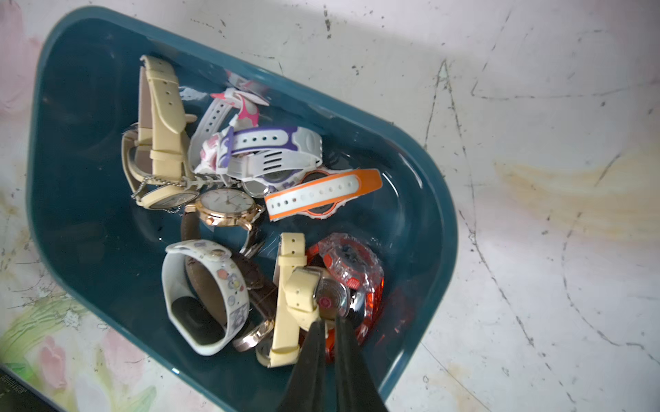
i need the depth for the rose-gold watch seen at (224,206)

Somewhere near 151 mm.

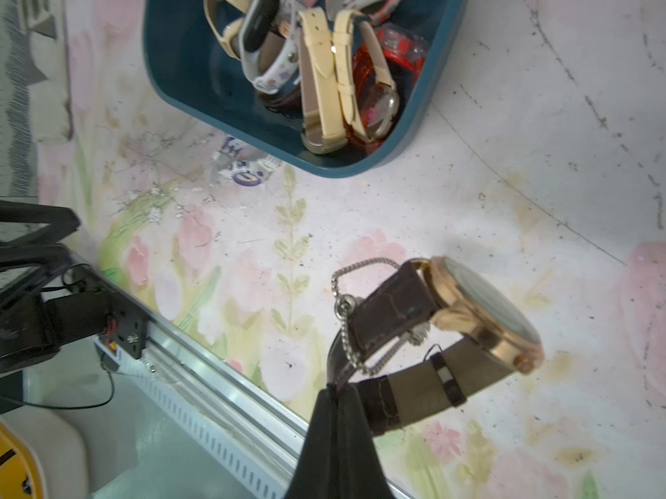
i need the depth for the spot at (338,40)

Somewhere near 165 mm.

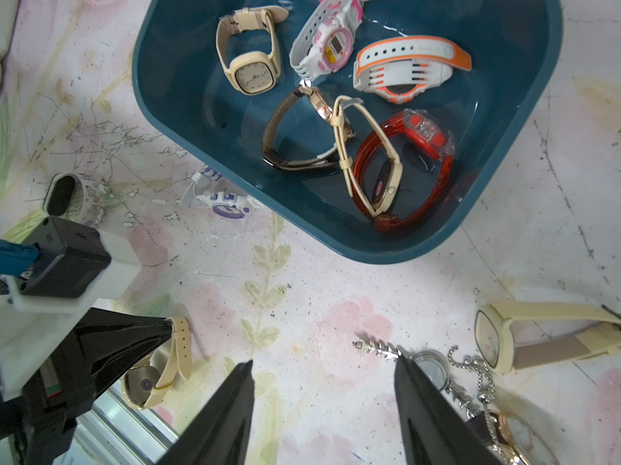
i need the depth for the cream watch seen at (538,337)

Somewhere near 170 mm.

